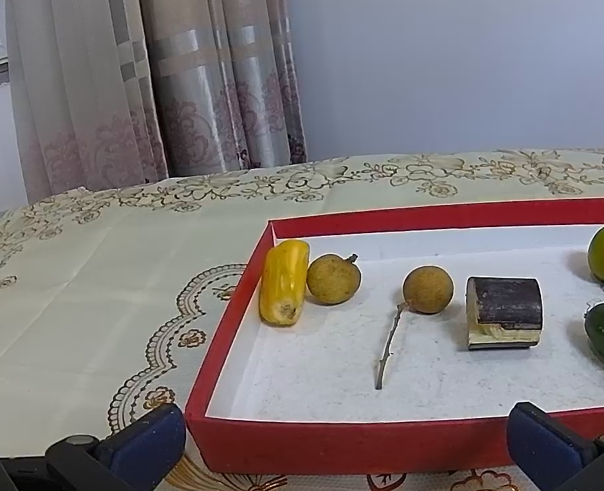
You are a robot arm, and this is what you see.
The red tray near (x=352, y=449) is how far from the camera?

about 173 mm

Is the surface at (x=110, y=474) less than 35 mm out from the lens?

no

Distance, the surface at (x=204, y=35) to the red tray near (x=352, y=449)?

about 835 mm

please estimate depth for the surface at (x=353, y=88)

about 1199 mm

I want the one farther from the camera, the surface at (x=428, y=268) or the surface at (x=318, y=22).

the surface at (x=318, y=22)

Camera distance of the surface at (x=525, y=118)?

about 1028 mm

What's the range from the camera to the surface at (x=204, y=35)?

about 843 mm

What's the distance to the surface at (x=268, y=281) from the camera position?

about 277 mm

